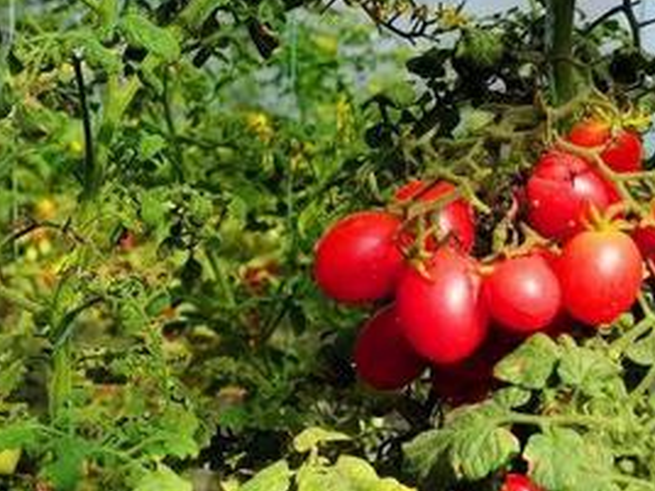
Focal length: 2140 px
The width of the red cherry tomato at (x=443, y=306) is 2.8 centimetres.
